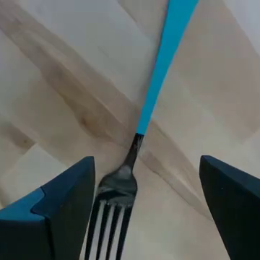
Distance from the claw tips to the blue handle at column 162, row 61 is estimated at sixty-two millimetres.
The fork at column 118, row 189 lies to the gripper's left.
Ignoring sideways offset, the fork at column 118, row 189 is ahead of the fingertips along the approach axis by thirty-three millimetres.
